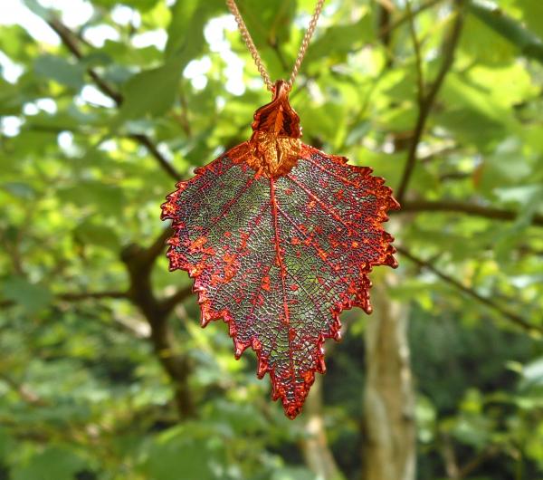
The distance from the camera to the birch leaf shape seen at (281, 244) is 15 centimetres.
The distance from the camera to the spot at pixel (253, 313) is 15 centimetres.
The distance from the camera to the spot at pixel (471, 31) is 21 centimetres.
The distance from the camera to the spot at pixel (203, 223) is 15 centimetres.
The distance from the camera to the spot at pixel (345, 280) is 15 centimetres.
